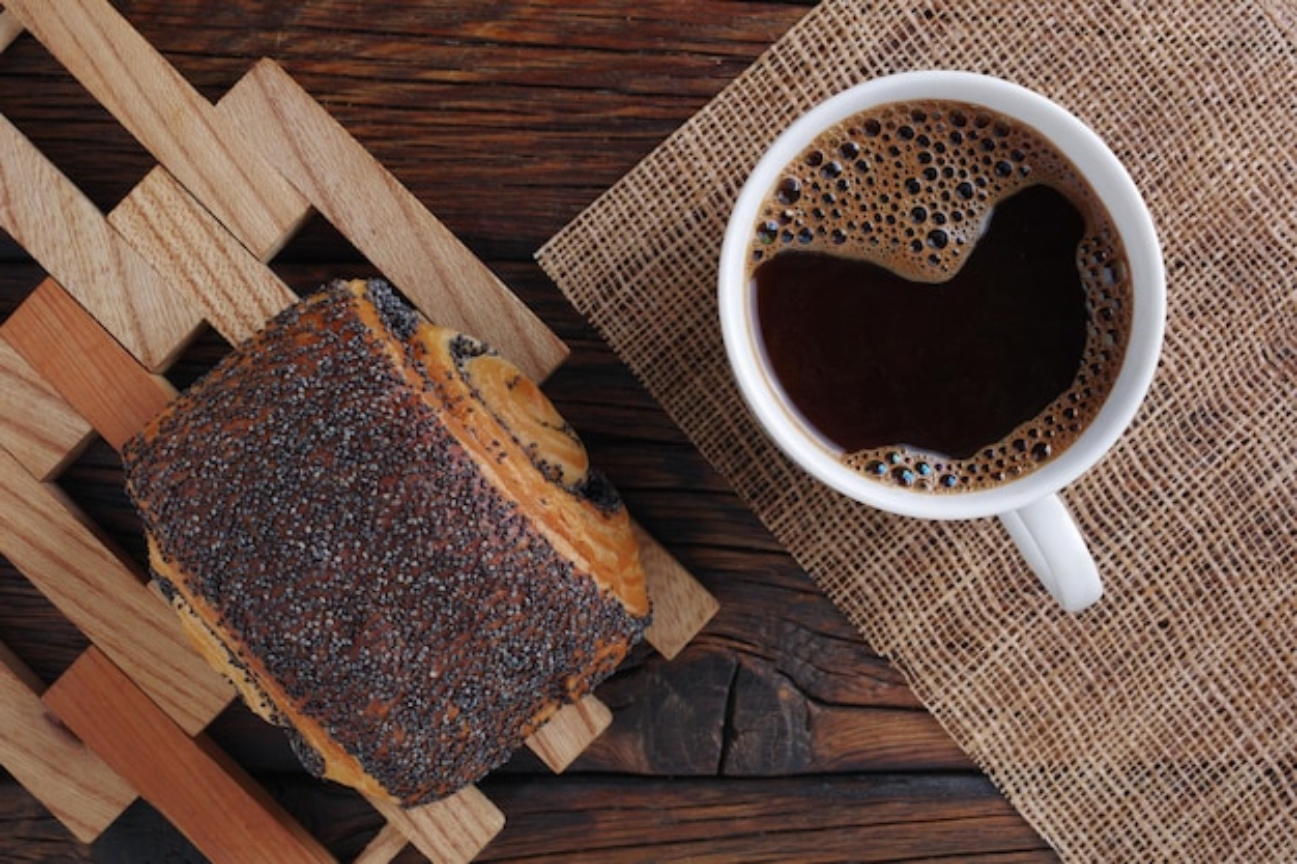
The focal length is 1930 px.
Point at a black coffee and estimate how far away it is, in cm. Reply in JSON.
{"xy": [939, 293], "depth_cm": 38.8}
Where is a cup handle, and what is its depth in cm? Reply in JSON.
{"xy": [1055, 552], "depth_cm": 37.5}
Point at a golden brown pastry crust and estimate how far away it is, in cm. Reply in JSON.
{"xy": [388, 543], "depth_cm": 38.3}
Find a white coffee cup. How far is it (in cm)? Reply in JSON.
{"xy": [1043, 481], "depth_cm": 37.1}
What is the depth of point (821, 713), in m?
0.45
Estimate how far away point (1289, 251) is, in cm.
42.2
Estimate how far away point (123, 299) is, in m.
0.42
